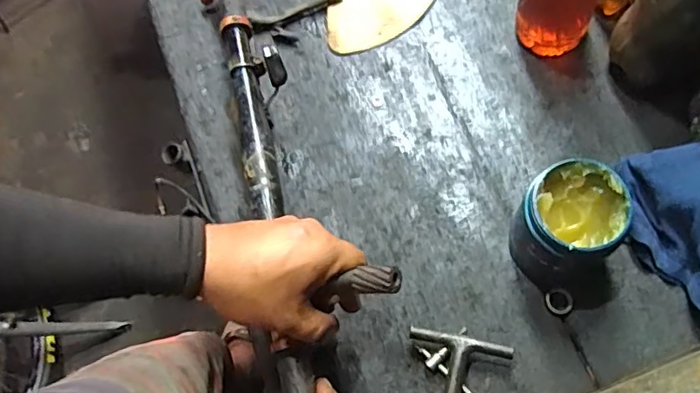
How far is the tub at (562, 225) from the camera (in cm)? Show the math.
Opposite edges: (570, 159), (570, 291)
True size ≈ 12.3 cm
Apparent size = 291 − 159 = 132 px
Focal length ≈ 570 px
Depth = focal length × true size / apparent size = 570 × 12.3 / 132 = 53.1 cm
